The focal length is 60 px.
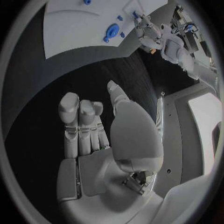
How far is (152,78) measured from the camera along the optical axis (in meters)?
2.21

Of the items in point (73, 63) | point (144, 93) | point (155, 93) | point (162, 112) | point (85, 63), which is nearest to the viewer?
point (73, 63)

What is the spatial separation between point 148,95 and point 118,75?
1.25 metres

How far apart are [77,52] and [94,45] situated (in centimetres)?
7.5

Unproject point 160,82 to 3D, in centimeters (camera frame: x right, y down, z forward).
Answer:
(215.9, -101.4, 210.7)

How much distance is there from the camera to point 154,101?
212.9 centimetres

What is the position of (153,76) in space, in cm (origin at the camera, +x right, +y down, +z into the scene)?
(184.3, -120.3, 214.4)

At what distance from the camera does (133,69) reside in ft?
4.40

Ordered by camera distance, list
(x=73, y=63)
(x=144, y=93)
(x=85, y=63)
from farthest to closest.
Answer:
(x=144, y=93)
(x=85, y=63)
(x=73, y=63)

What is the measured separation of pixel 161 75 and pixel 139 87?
67.03 inches

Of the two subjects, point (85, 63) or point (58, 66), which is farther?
point (85, 63)

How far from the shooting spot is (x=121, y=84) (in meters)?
1.01

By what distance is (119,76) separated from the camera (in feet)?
3.31

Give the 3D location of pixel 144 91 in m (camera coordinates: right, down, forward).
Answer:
(0.982, -0.466, 1.600)

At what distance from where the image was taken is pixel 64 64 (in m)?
0.18

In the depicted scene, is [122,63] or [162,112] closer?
[122,63]

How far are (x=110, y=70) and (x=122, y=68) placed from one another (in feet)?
1.16

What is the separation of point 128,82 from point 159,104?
2.00m

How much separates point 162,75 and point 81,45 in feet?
10.06

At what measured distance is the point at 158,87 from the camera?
2251 mm

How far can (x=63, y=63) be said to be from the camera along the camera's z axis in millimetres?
170

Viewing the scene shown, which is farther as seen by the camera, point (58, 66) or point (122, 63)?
point (122, 63)

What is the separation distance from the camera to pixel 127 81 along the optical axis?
1.13 meters
